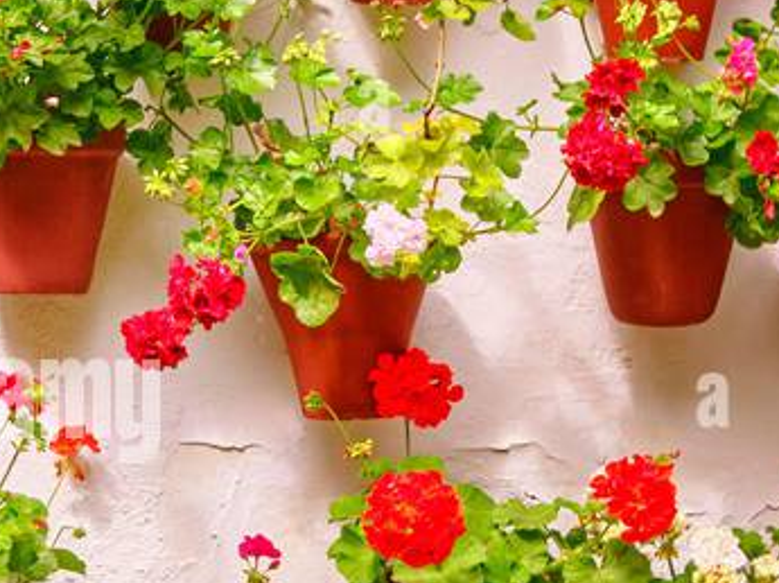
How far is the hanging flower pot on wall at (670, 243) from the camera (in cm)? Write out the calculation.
Edge pixels: (685, 175), (685, 330)
Real size ≈ 19.6 cm
Size in the image = 330 - 175 = 155 px
Focal length ≈ 2940 px
Depth = focal length * real size / size in the image = 2940 * 19.6 / 155 = 371.8 cm
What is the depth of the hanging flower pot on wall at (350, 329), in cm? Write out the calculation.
Edge pixels: (340, 240), (338, 422)
Real size ≈ 22.9 cm
Size in the image = sqrt((340 - 338)^2 + (422 - 240)^2) = 182 px
Depth = focal length * real size / size in the image = 2940 * 22.9 / 182 = 369.9 cm
